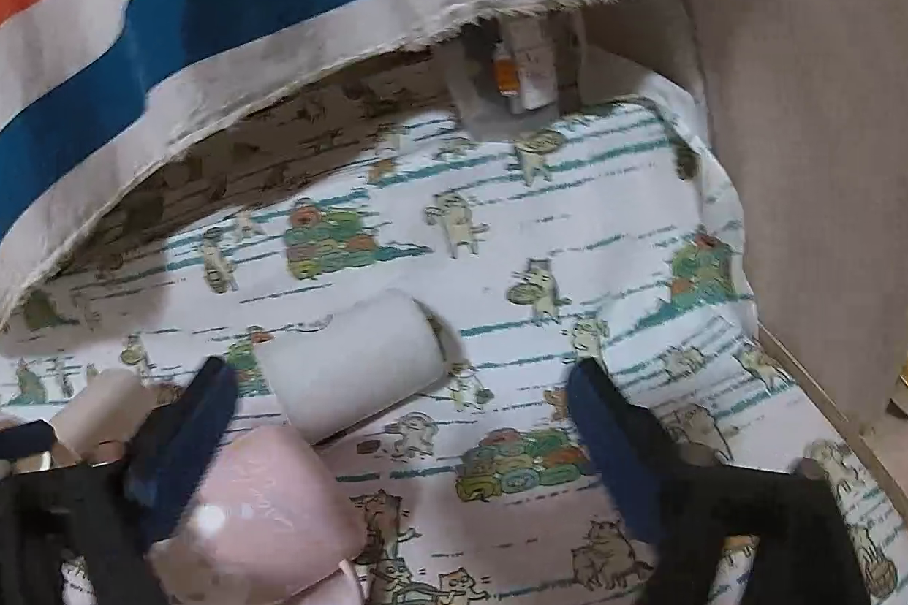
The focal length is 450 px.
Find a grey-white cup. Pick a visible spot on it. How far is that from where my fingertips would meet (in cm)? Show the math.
Where the fingertips would meet: pixel (406, 360), depth ≈ 12.9 cm
Grey-white cup: pixel (352, 373), depth ≈ 26.7 cm
Ahead = object depth - fingertip depth = 26.7 - 12.9 = 13.8 cm
Right of the fingertips ≈ -3.2 cm
Down from the fingertips ≈ 4.7 cm
Distance = √(ahead² + right² + down²) = √(13.8² + (-3.2)² + 4.7²) = 14.9 cm
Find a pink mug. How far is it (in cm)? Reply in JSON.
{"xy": [256, 533], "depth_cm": 14.7}
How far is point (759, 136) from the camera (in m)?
0.21
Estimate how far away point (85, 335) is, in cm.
39.9
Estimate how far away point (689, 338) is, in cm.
28.4
